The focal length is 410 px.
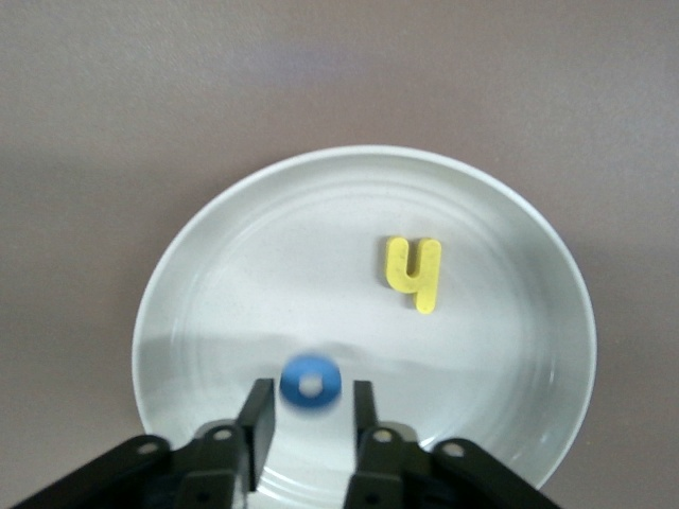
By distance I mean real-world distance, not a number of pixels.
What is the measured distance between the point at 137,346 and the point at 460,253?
0.143 m

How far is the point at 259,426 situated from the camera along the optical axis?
0.134 metres

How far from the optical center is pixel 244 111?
0.173m

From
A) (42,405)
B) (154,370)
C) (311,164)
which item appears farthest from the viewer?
(42,405)

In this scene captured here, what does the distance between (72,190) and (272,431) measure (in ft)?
0.443

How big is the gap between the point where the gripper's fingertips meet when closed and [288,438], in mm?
54

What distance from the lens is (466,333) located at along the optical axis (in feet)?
0.635

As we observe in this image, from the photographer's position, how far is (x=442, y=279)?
187 millimetres

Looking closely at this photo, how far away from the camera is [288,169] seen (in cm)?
15.6

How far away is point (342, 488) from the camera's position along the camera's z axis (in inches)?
8.29

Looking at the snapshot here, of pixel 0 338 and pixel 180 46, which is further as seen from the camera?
pixel 0 338

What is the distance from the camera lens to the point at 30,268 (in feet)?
0.615

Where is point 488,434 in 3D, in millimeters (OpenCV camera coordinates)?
(73, 88, 202)

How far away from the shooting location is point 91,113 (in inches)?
6.78

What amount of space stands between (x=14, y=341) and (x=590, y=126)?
11.18 inches

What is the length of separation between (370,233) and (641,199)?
4.92 inches

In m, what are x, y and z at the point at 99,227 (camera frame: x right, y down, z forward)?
(-0.109, -0.013, 0.183)

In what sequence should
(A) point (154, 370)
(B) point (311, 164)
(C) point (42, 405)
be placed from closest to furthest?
1. (B) point (311, 164)
2. (A) point (154, 370)
3. (C) point (42, 405)

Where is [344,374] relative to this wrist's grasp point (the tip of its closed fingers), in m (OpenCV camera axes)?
(0.012, -0.002, 0.034)

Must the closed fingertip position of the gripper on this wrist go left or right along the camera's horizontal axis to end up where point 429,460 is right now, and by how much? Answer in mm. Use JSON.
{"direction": "right", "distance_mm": 34}

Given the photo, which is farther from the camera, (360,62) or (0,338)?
(0,338)

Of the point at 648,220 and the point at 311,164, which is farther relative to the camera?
the point at 648,220

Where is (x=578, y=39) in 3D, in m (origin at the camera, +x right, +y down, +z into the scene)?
(0.098, -0.090, 0.169)

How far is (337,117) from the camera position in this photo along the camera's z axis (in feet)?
0.572

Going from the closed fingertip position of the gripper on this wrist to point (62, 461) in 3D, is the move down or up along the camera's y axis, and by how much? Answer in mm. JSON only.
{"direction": "down", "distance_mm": 47}

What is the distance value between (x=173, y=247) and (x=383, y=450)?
10.7 centimetres

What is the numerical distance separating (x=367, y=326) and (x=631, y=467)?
16.7cm
